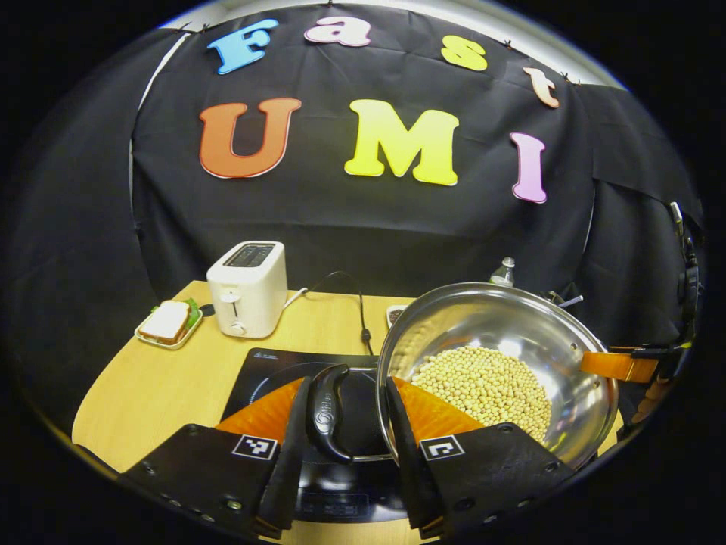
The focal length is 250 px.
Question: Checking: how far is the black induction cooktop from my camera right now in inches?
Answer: Roughly 13.1 in.

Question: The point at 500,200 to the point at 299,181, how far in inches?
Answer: Roughly 24.1 in.

